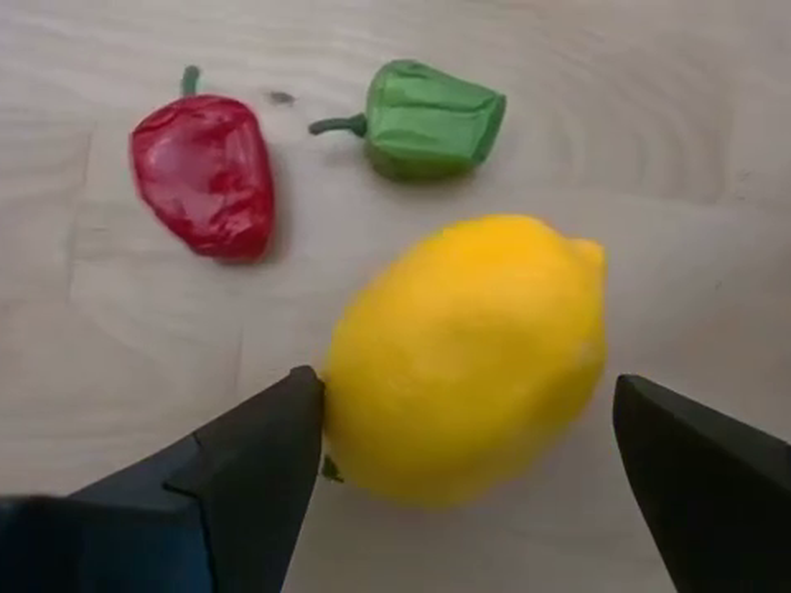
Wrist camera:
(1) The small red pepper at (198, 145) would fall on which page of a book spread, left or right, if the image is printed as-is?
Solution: left
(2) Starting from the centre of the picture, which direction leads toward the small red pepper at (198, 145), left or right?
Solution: left
